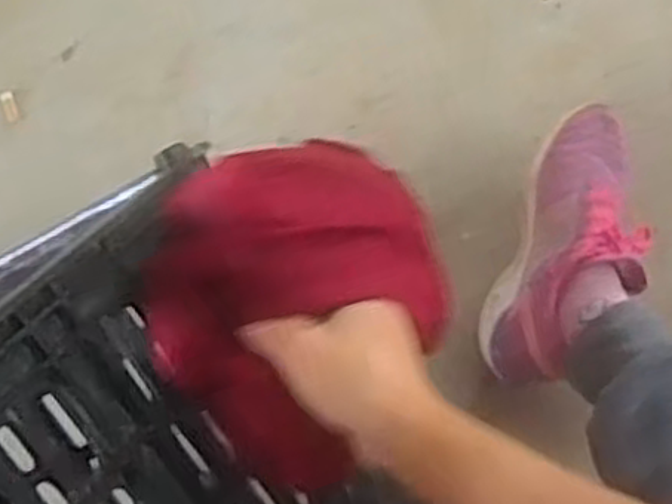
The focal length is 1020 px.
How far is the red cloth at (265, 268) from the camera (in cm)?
52.4
